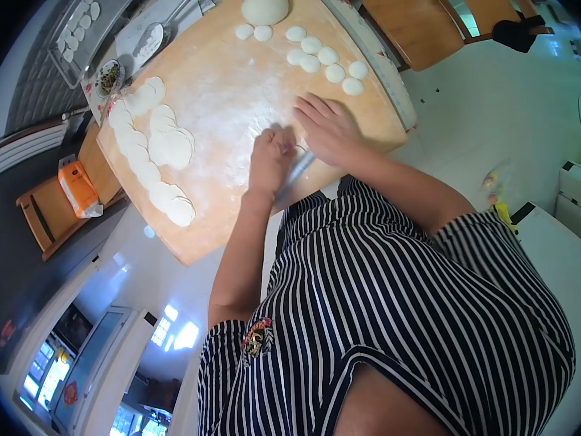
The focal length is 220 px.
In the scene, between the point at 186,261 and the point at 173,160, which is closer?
the point at 173,160

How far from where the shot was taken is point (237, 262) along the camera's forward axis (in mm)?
333

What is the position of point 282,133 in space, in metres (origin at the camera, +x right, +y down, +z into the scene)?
(-0.017, -0.163, 0.408)

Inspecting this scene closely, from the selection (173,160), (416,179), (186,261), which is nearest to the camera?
(416,179)

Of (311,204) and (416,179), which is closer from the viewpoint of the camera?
(416,179)

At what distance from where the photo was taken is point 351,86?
38.9 cm

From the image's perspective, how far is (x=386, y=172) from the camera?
0.347 metres

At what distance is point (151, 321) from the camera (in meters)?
1.978

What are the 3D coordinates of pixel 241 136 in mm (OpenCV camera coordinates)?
(-108, -178, 459)

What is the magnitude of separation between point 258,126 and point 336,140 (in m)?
0.169

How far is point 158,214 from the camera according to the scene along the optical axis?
0.543m

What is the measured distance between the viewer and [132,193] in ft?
1.775

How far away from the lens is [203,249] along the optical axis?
59.6cm

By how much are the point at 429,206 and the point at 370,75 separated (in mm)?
306

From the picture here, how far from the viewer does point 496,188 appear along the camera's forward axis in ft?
3.653

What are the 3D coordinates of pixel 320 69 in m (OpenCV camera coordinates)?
(0.058, -0.306, 0.381)

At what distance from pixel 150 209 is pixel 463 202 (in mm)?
709

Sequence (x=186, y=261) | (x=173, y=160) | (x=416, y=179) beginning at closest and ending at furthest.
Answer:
(x=416, y=179), (x=173, y=160), (x=186, y=261)

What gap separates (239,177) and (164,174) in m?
0.210

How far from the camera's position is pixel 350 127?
1.278 feet

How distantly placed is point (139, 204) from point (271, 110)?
18.20 inches

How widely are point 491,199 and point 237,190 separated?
185.1 centimetres
